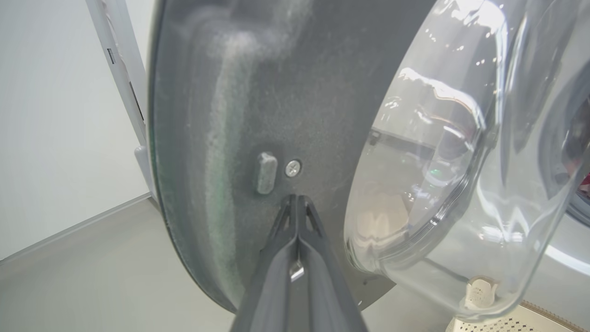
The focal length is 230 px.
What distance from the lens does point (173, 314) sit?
0.461m

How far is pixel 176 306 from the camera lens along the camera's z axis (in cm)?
47.5

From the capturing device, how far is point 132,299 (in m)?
0.485

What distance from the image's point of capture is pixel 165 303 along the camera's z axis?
1.565 ft
